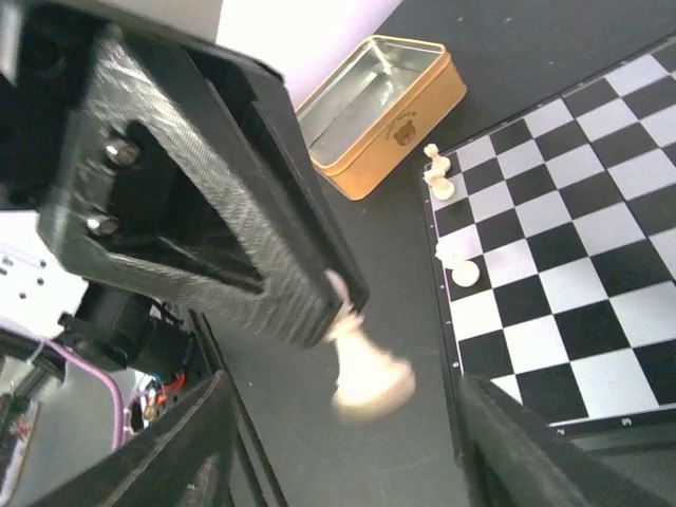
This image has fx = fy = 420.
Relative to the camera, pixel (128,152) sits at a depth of 10 cm.
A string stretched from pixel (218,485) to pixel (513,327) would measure 23 cm.
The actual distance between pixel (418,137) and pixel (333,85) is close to 18 cm.
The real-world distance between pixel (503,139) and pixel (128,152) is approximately 34 cm.
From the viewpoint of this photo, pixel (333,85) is 57 cm away.
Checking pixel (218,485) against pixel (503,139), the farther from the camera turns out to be pixel (503,139).
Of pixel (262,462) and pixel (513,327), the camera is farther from pixel (262,462).
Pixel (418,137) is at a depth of 45 cm.
